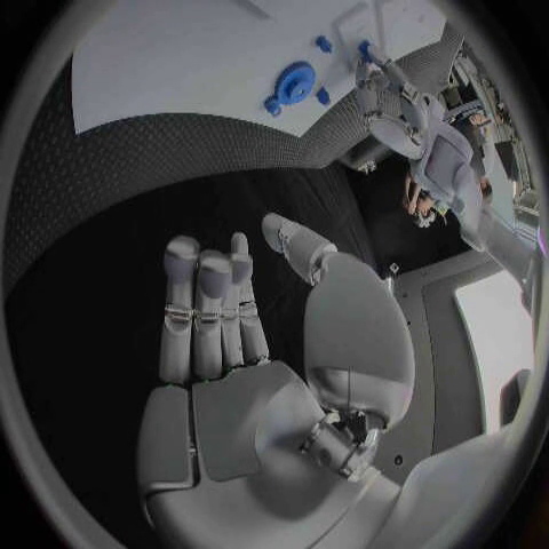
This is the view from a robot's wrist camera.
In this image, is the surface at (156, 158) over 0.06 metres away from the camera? Yes
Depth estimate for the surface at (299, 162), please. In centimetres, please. About 48.4 centimetres
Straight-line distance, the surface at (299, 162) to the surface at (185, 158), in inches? About 16.3 inches
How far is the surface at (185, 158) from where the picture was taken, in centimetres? About 18.6 centimetres
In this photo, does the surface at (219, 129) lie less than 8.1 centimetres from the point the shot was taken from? No
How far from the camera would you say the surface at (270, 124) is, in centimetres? About 22.4 centimetres
